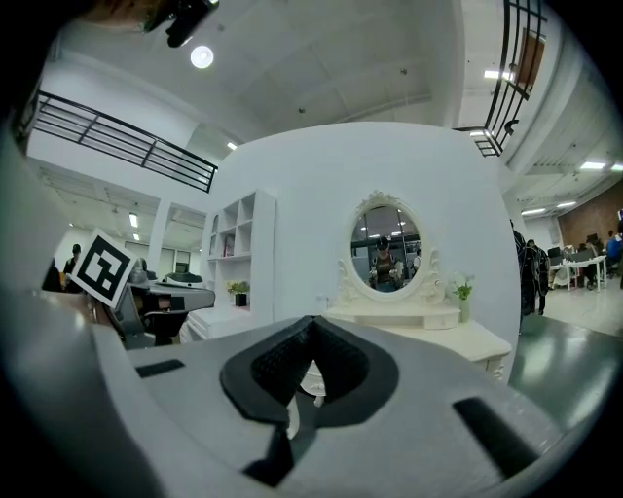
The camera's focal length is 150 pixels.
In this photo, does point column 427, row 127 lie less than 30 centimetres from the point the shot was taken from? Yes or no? no
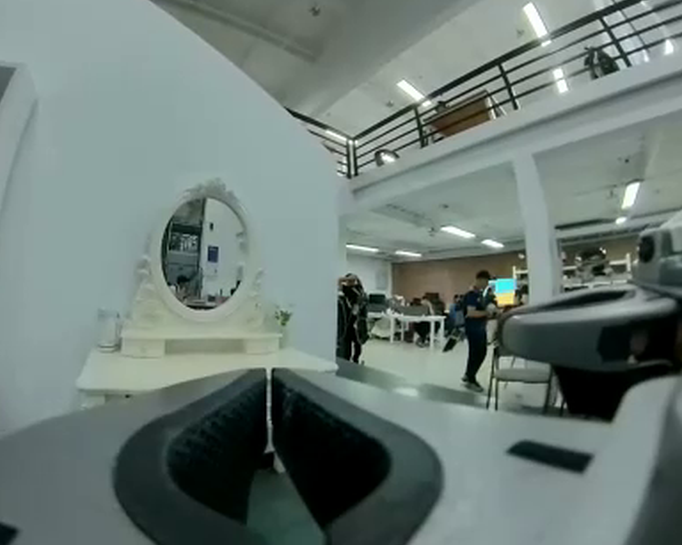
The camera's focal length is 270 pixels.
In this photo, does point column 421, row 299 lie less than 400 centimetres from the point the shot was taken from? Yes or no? no
